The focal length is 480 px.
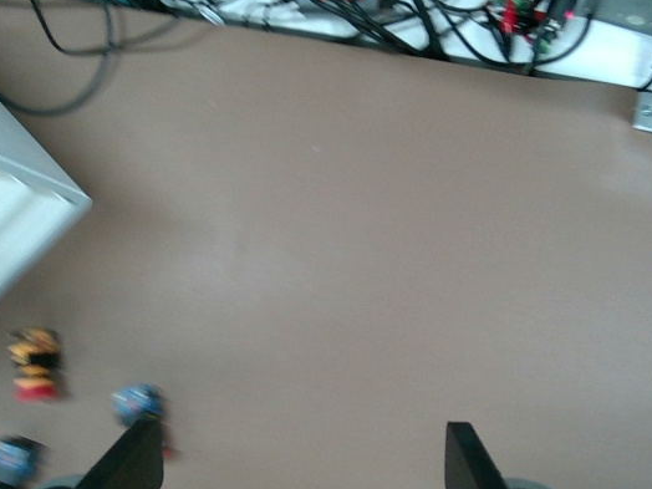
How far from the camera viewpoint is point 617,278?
1.568ft

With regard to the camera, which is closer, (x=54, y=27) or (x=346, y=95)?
(x=346, y=95)

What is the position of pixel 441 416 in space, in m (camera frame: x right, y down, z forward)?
(0.117, 0.174, 0.479)

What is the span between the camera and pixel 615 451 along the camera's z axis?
45.1 centimetres

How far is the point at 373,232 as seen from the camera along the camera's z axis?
521 millimetres

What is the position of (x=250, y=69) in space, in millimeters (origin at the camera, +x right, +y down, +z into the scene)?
(-88, -205, 576)

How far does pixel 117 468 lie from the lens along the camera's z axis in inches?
4.71

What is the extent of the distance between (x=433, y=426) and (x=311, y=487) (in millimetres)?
140

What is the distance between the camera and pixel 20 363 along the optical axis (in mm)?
518

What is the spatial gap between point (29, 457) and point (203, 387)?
8.12 inches

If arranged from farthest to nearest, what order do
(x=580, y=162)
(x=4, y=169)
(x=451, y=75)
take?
1. (x=451, y=75)
2. (x=580, y=162)
3. (x=4, y=169)

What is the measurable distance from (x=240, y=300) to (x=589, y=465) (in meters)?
0.389

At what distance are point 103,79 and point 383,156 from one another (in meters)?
0.359

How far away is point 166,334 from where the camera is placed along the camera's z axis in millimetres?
534

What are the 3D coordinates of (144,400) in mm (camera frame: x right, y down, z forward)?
(-190, 163, 500)

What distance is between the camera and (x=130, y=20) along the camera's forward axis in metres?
0.611

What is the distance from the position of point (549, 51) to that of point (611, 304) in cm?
27.9

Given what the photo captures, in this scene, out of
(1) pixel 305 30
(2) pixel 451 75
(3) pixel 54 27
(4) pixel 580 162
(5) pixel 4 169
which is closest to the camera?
(5) pixel 4 169

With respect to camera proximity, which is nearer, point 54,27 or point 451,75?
point 451,75

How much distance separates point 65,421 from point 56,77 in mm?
416

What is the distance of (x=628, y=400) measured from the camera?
45.7 cm

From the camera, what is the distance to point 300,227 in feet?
1.751

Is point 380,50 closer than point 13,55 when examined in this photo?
Yes
